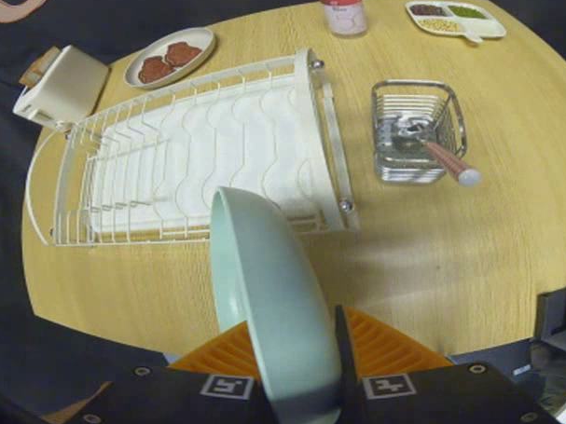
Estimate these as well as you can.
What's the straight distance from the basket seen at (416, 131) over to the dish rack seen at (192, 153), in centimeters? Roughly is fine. about 30 cm
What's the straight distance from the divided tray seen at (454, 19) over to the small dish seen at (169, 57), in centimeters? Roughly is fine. about 51 cm
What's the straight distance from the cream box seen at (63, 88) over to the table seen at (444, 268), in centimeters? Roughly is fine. about 74 cm
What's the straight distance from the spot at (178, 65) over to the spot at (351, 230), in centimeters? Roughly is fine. about 44 cm
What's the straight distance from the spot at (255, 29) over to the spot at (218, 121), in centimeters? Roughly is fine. about 23 cm
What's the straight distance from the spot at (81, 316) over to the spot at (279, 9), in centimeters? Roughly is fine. about 73 cm
